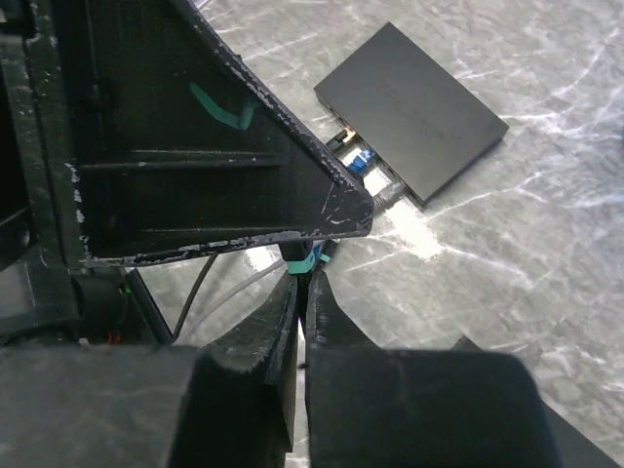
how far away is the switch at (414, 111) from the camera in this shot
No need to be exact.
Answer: Roughly 35 centimeters
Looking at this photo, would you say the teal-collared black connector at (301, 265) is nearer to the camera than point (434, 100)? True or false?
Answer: True
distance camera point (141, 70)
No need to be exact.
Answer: Roughly 9 centimeters
